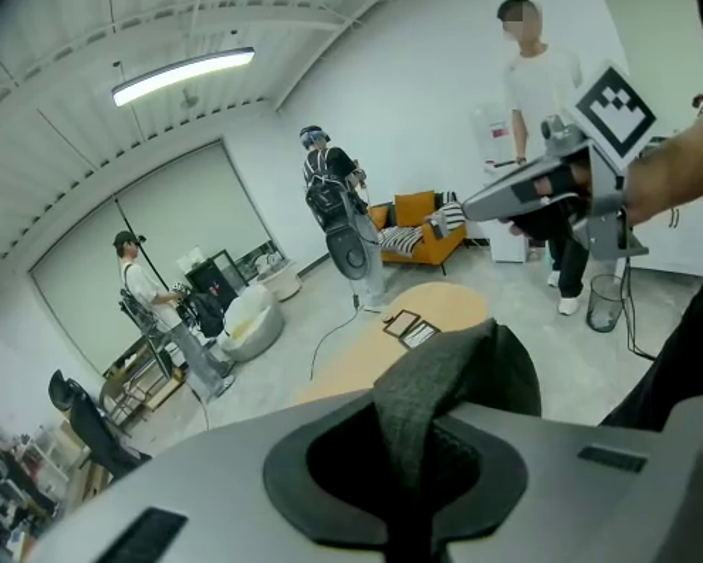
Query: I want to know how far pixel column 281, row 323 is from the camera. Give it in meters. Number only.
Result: 2.254
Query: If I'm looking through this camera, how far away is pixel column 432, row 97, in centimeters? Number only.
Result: 139.5
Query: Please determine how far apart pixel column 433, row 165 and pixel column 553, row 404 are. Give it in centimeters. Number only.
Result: 203.1
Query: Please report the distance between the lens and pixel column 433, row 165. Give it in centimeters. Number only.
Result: 178.1
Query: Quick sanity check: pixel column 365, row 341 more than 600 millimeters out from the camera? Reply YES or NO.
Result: YES
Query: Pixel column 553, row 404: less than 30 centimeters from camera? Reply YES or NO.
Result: NO
